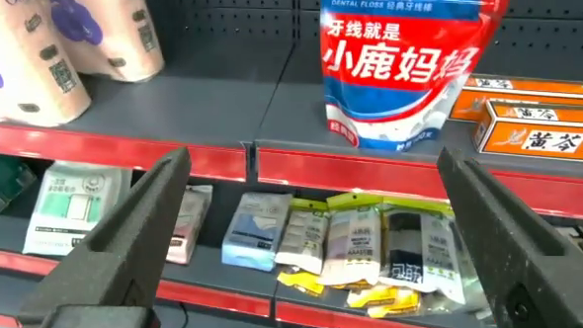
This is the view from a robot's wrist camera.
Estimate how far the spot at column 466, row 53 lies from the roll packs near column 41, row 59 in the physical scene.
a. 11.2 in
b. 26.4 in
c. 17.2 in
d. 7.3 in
c
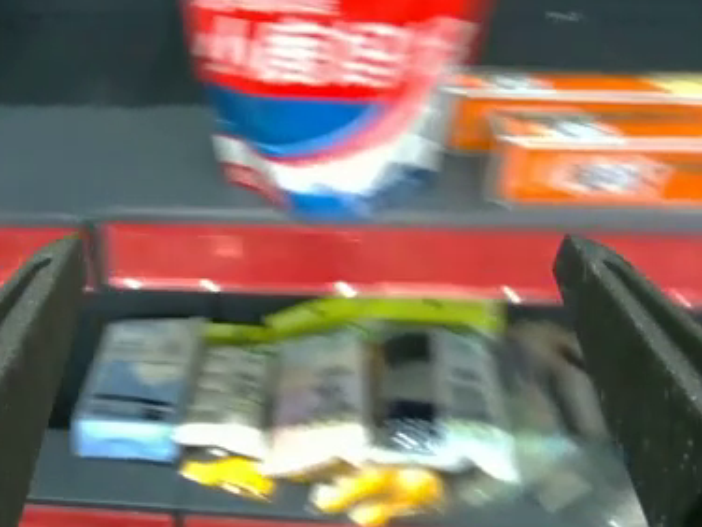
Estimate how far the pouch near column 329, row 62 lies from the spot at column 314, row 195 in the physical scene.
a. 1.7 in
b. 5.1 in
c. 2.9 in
c
